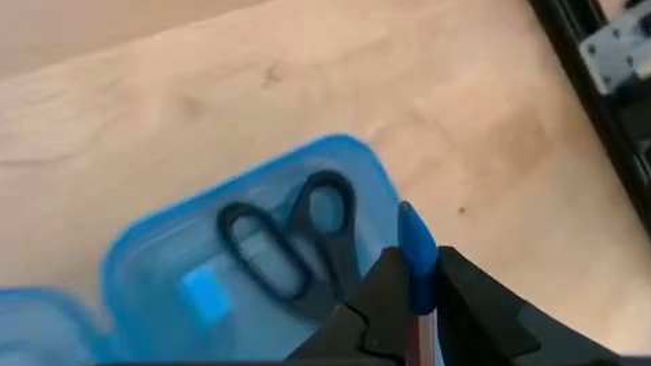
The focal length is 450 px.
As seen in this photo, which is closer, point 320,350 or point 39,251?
point 320,350

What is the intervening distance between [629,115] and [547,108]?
0.082 metres

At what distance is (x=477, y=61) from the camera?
42.9 centimetres

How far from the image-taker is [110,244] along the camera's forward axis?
0.800ft

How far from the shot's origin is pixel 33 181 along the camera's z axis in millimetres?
237

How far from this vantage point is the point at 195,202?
26.5cm

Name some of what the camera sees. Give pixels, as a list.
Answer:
- blue end cap (414, 292)

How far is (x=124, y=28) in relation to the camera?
27.7cm

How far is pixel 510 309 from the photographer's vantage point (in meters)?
0.070

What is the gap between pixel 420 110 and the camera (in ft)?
1.231

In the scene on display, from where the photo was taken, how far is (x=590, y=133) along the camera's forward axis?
492 millimetres

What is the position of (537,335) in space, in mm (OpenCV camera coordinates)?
(31, 22, 61)

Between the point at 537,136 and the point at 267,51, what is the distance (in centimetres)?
29.6

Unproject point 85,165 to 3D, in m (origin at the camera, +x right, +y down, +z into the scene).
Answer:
(-0.126, -0.009, 0.249)

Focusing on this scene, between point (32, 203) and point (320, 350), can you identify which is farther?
point (32, 203)

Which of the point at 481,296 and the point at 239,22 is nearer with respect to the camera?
the point at 481,296

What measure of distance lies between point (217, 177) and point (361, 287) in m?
0.211

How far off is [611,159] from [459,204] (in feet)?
0.823
